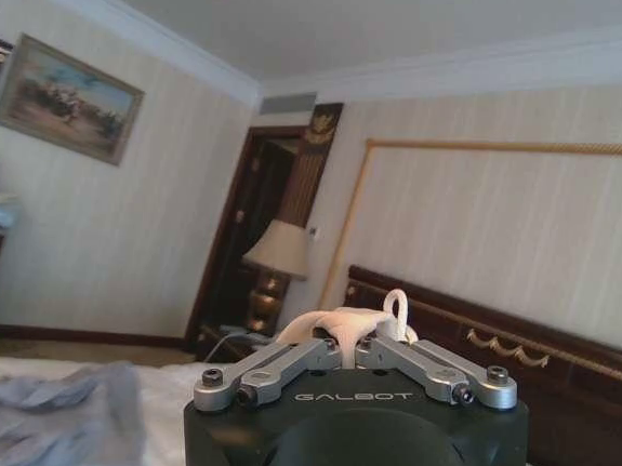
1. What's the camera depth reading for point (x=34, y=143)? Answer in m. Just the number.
2.87
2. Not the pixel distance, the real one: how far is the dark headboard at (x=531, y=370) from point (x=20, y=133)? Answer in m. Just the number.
3.26
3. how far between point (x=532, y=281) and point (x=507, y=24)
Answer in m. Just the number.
1.22
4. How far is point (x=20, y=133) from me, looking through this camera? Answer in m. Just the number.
2.81
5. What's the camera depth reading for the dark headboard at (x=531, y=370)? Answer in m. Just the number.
1.72
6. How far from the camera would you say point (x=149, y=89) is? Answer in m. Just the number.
3.29
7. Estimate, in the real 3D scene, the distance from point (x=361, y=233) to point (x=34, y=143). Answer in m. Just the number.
2.27
